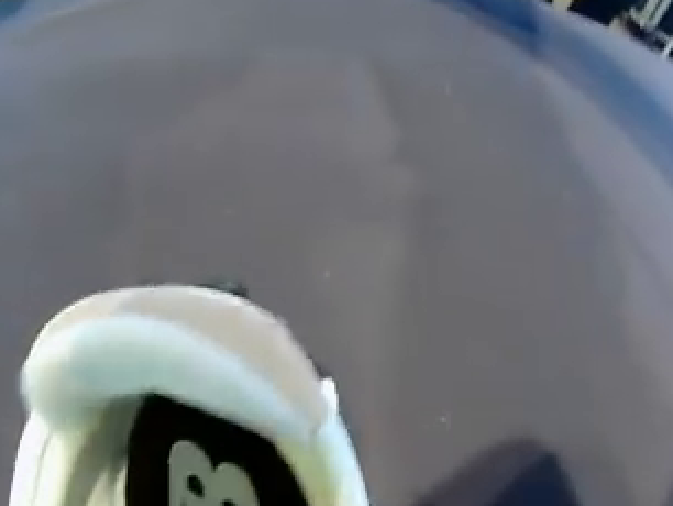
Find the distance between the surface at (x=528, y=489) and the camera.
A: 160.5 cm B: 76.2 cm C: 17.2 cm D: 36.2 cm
C
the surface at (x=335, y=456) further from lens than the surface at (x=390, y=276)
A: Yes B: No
B
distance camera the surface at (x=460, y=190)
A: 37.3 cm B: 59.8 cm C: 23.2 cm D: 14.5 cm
C
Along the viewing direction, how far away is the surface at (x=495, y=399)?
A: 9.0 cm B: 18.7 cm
B
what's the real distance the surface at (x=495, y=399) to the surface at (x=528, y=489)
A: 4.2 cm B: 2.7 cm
A
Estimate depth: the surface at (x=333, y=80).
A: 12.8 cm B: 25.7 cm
B
